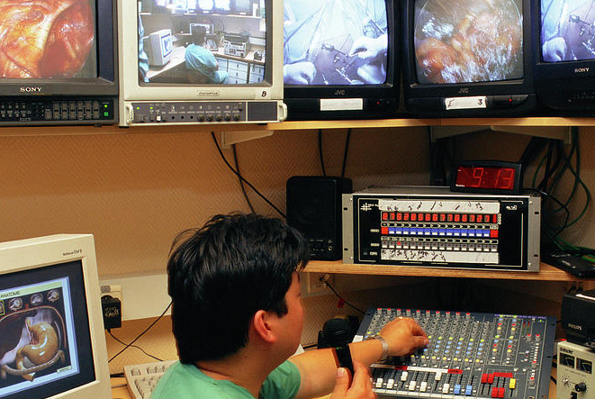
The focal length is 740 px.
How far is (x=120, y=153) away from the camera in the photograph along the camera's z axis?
6.85 feet

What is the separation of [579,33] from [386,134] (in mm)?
915

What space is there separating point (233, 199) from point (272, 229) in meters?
0.99

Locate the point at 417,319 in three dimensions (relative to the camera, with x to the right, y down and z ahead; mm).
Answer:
(316, 316, 1948)

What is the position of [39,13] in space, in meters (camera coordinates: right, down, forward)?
(-0.53, -0.38, 1.57)

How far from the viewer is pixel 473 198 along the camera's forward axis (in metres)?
1.91

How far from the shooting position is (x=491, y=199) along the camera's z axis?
1.89 metres

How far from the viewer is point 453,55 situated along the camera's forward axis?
6.40 ft

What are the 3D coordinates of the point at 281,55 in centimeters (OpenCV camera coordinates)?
(-4, -35, 181)

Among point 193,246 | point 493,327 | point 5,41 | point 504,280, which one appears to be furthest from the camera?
point 504,280

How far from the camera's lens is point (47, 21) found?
1.58 meters

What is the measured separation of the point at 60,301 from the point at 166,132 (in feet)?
2.22

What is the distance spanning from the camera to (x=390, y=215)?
1.99 metres

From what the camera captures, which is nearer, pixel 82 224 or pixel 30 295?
pixel 30 295

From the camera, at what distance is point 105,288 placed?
202 centimetres

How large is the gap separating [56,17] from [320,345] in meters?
1.07

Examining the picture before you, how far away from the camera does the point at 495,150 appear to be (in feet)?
8.03

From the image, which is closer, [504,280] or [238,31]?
[238,31]

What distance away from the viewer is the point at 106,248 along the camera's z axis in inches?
82.1

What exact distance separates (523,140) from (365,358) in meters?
0.99

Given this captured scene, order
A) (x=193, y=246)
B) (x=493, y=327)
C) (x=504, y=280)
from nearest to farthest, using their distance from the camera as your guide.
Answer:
(x=193, y=246) → (x=493, y=327) → (x=504, y=280)

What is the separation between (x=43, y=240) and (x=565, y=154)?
4.88 ft

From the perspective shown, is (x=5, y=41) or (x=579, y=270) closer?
(x=5, y=41)
